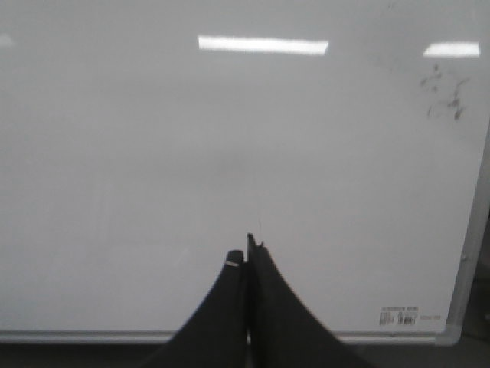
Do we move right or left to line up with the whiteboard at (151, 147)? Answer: From what I can see, left.
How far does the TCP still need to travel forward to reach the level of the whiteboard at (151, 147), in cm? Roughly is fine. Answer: 28 cm in the pointing direction.
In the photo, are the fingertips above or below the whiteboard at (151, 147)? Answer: In the photo, the fingertips are below the whiteboard at (151, 147).
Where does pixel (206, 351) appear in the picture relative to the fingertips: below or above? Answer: Pixel (206, 351) appears below the fingertips in the picture.
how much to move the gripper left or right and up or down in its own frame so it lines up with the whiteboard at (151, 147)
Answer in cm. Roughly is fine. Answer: It's 10 cm left and 4 cm down in the gripper's frame.
